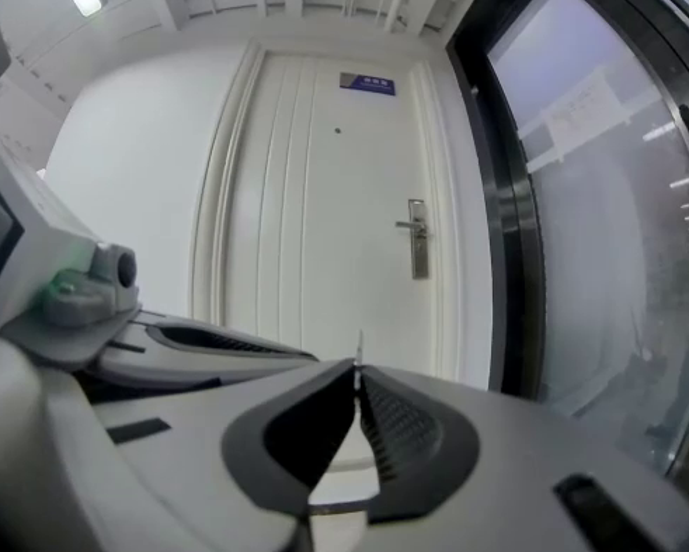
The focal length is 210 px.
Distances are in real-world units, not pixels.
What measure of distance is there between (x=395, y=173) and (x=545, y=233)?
26.79 inches

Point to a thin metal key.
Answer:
(359, 350)

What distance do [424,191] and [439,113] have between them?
17.28 inches

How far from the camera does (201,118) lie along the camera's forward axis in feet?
2.175

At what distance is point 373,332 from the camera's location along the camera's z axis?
2.584ft

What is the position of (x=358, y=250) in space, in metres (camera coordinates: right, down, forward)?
(0.052, -0.094, 0.785)

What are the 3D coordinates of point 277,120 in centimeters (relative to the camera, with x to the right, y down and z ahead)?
(-30.0, -65.4, 75.1)

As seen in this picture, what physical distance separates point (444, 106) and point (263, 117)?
886mm

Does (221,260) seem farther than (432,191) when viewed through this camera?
No

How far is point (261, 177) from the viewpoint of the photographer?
29.35 inches

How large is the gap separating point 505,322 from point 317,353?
0.771 m

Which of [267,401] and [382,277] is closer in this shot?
[267,401]

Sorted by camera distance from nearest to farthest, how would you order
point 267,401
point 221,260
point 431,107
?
point 267,401, point 221,260, point 431,107

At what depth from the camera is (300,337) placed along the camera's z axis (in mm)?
757

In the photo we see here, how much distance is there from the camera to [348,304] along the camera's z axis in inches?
30.65

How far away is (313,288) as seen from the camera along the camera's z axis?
765mm

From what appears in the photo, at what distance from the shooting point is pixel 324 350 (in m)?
0.766

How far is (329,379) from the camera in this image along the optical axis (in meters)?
0.091
